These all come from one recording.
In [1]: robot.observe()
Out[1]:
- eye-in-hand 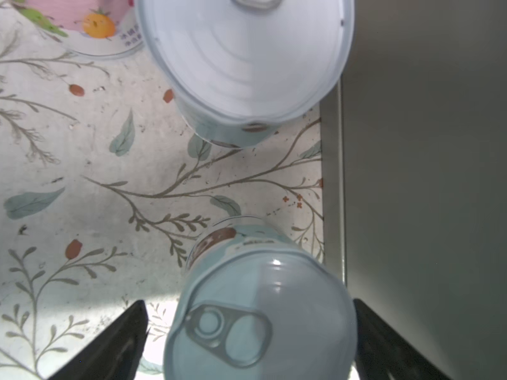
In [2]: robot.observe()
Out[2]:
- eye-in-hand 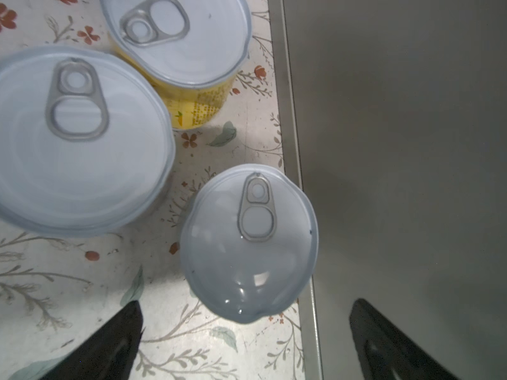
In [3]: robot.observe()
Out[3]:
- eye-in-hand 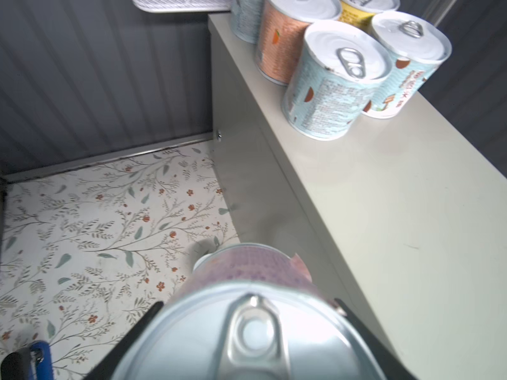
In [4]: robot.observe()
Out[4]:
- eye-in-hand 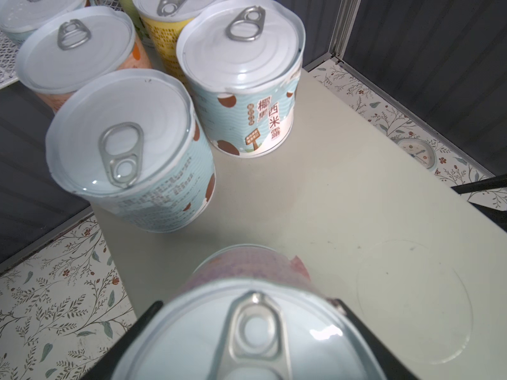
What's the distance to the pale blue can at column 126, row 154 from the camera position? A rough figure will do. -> 101 mm
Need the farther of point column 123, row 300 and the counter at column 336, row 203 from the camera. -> point column 123, row 300
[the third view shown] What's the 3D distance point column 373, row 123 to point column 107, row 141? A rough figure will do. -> 615 mm
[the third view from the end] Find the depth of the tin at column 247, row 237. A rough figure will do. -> 108 mm
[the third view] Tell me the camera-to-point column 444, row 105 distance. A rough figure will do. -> 672 mm
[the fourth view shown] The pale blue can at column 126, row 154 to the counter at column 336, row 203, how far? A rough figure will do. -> 131 mm
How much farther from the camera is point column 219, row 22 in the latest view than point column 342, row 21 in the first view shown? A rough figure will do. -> 53 mm
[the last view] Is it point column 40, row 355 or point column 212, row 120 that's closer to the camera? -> point column 212, row 120
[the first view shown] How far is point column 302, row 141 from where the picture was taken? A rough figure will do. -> 144 mm
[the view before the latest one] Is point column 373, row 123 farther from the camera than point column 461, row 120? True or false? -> false
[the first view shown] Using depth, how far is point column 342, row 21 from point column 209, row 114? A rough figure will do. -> 59 mm
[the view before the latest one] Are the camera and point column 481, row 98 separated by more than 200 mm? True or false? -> true
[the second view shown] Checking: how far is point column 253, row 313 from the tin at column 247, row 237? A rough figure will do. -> 36 mm
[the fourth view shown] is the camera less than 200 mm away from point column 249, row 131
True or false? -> true
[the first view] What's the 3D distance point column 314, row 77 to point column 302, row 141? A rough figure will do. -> 65 mm
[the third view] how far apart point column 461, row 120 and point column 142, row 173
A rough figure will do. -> 912 mm
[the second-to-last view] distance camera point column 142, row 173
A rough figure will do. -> 551 mm
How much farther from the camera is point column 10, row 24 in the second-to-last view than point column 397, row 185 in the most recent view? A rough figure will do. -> 167 mm
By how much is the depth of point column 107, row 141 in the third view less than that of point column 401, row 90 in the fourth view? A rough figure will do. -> 86 mm
